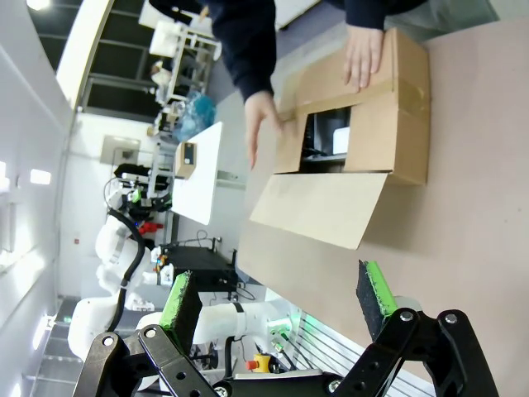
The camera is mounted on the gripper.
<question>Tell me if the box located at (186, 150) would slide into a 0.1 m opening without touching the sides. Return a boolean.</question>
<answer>False</answer>
